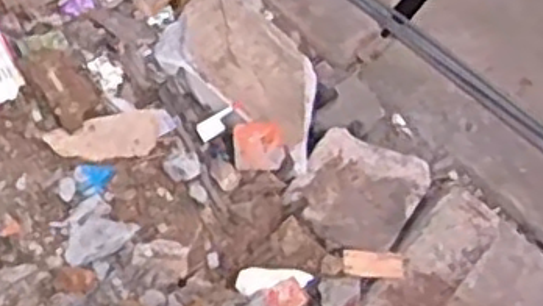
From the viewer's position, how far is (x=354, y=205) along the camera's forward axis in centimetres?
160.6

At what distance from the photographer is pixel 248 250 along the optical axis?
5.000 feet

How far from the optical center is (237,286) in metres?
1.493

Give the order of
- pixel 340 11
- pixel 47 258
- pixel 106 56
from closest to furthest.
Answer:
1. pixel 47 258
2. pixel 106 56
3. pixel 340 11

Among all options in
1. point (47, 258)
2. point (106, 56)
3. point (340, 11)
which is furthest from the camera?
point (340, 11)

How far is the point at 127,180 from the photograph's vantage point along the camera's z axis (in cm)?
149.5

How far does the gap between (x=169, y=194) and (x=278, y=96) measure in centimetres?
28.1

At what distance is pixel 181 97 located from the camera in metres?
1.613

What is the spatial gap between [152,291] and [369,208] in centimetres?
42.7

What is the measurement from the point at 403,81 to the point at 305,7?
0.249 m

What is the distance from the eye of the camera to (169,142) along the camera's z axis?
5.087ft

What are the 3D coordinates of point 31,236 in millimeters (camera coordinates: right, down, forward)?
(-381, 133, 1420)

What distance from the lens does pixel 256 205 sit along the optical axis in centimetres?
156.5

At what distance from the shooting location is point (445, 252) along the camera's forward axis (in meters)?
1.587

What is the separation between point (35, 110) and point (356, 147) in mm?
575

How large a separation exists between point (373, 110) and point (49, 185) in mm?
637

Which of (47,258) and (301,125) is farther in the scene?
(301,125)

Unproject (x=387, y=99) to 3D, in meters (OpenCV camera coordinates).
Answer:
(0.235, -0.109, 1.857)

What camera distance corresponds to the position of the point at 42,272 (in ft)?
4.603

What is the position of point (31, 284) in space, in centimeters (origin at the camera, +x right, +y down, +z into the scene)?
(-37.5, 20.7, 139.5)

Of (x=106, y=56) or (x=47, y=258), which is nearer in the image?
(x=47, y=258)

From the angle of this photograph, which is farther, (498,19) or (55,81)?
(498,19)

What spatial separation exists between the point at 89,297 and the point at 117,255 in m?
0.081
